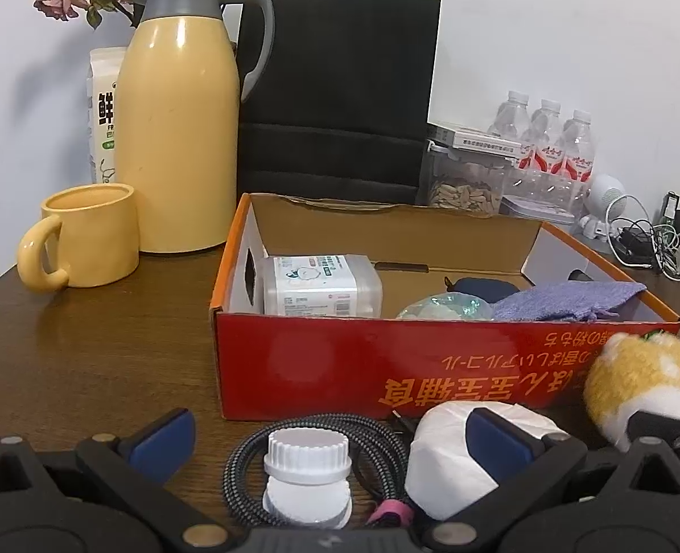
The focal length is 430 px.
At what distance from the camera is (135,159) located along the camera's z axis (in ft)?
1.218

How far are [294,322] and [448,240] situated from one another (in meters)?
0.279

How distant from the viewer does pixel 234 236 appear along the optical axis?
0.275 meters

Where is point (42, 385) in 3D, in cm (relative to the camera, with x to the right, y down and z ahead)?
(-19.0, 6.6, 21.6)

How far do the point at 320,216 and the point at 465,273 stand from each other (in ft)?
0.547

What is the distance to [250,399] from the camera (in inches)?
8.29

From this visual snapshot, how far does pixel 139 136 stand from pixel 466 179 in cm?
39.2

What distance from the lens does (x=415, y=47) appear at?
0.466 meters

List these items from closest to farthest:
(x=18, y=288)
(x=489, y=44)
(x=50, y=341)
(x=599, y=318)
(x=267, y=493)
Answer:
(x=267, y=493) → (x=599, y=318) → (x=50, y=341) → (x=18, y=288) → (x=489, y=44)

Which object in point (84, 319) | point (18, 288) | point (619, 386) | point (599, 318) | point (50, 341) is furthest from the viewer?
point (18, 288)

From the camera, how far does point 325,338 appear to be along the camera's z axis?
197mm

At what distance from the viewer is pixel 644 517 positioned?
5.0cm

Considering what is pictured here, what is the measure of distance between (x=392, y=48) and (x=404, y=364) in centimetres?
41.9

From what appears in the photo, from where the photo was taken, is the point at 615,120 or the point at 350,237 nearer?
the point at 350,237

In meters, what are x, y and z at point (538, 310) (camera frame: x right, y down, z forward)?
(0.130, 0.020, 0.257)

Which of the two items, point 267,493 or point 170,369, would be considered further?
point 170,369

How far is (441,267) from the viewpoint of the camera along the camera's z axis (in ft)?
1.450

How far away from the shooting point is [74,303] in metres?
0.309

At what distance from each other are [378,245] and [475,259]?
0.362 ft

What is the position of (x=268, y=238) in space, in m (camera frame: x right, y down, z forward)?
(-0.068, -0.036, 0.404)

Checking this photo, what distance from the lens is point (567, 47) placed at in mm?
557

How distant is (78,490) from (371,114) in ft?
1.670

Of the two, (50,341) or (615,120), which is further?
(615,120)
